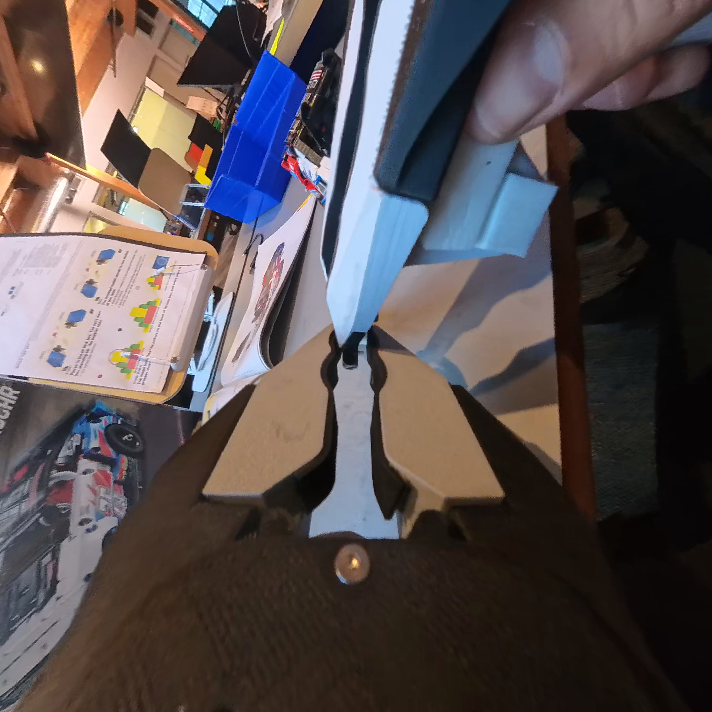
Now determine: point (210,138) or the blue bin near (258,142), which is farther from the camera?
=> point (210,138)
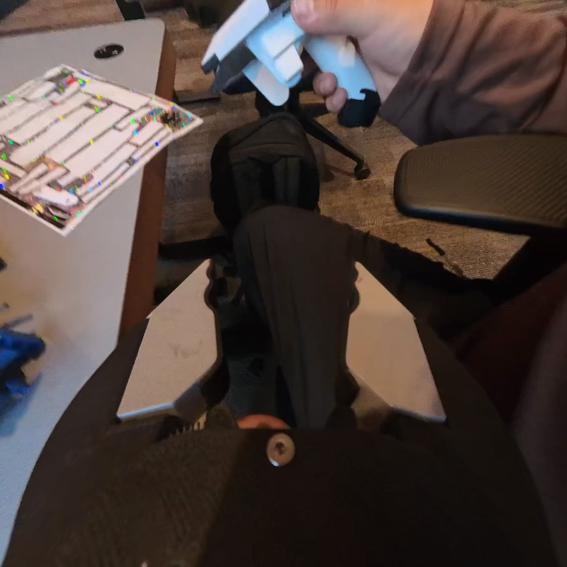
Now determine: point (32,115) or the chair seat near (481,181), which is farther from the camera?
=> point (32,115)
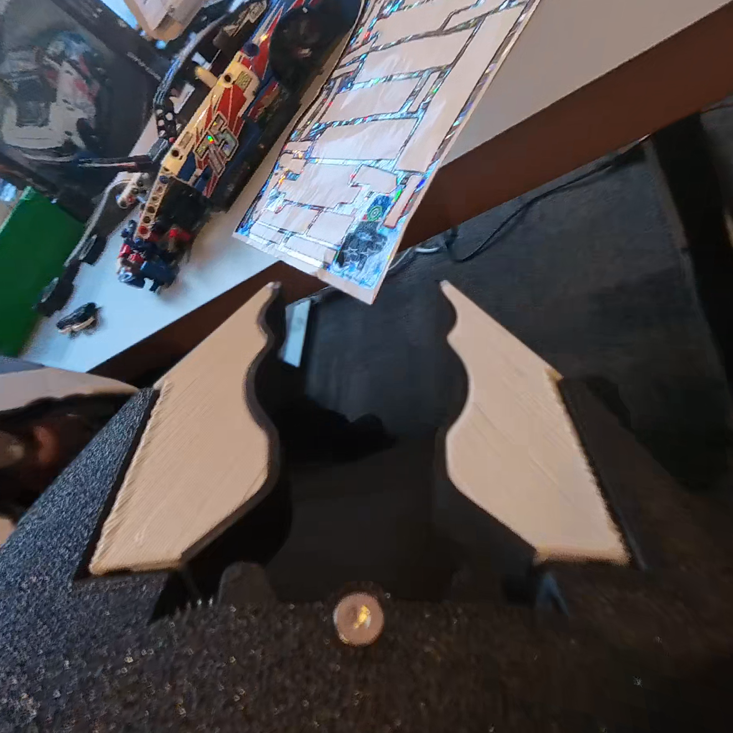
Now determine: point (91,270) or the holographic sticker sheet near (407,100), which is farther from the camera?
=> point (91,270)
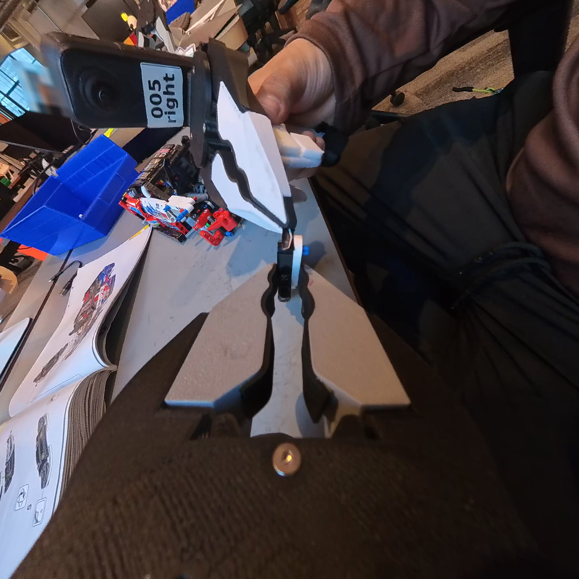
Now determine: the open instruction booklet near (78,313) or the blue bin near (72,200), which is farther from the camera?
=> the blue bin
